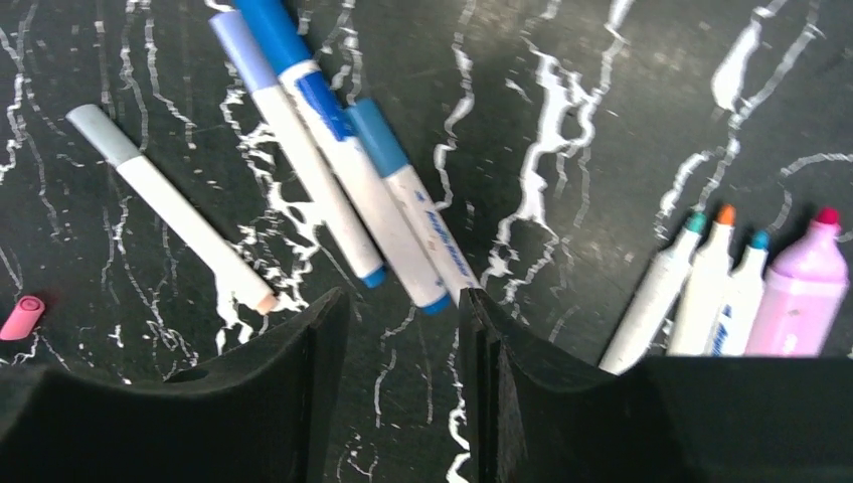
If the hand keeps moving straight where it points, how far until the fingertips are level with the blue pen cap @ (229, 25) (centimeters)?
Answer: The blue pen cap @ (229, 25) is 8.9 cm ahead.
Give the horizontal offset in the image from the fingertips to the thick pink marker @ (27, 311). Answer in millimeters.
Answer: Best guess: 218 mm left.
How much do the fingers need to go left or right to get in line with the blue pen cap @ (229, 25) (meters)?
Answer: 0.065 m left, approximately.
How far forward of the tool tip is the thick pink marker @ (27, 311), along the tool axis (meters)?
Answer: Approx. 0.050 m.
